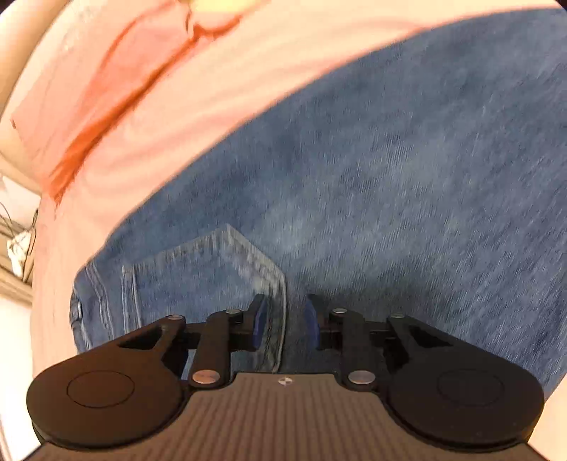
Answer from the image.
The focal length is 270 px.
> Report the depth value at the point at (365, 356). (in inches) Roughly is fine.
3 in.
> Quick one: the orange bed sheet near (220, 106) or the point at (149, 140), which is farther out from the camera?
The point at (149, 140).
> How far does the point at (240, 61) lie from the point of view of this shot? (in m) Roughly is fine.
0.28 m.
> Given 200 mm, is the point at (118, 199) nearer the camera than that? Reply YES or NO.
NO.
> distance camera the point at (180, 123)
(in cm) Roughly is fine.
30 cm.
